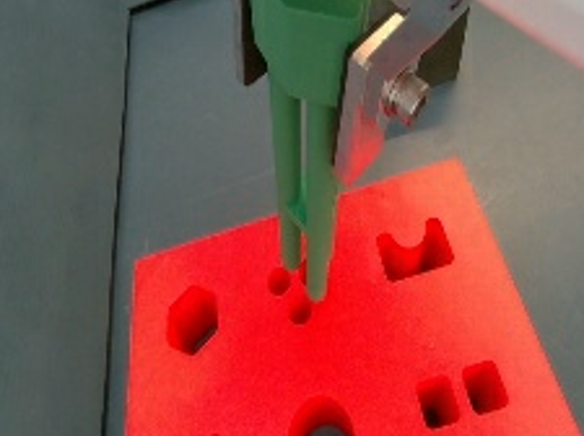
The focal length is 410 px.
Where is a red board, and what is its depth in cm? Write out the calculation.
Position in the image: (421, 346)
Edge pixels: (133, 339), (535, 339)
Size in the image = 535 − 133 = 402 px
Real size ≈ 23.2 cm
Depth = focal length × real size ÷ size in the image = 410 × 23.2 ÷ 402 = 23.7 cm
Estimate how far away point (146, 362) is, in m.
0.25
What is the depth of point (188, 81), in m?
0.44
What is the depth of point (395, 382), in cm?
21.7
